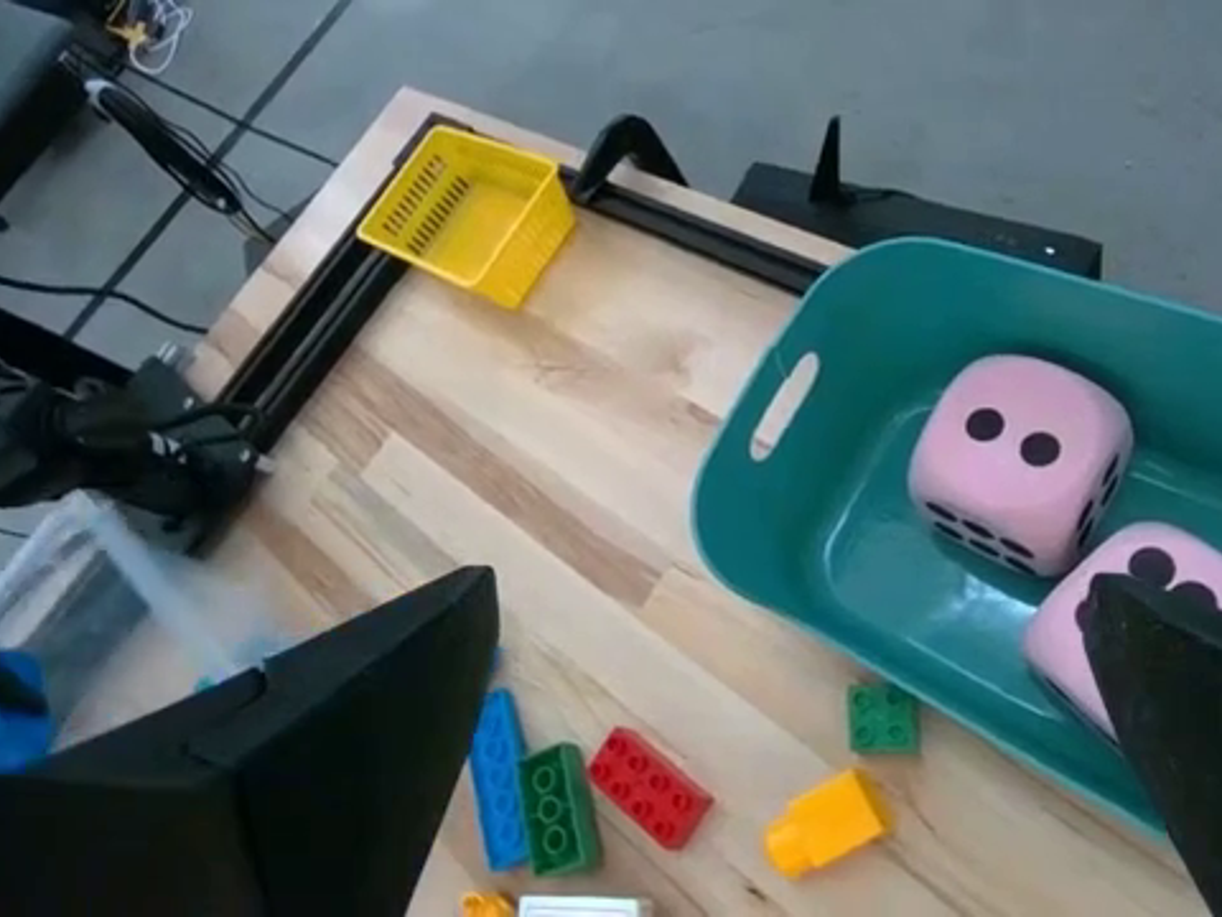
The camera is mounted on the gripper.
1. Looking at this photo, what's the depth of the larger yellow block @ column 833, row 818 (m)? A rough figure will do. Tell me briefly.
The larger yellow block @ column 833, row 818 lies at roughly 0.39 m from the camera.
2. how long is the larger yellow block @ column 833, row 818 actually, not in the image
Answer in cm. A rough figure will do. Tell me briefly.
End to end, the larger yellow block @ column 833, row 818 spans about 6 cm.
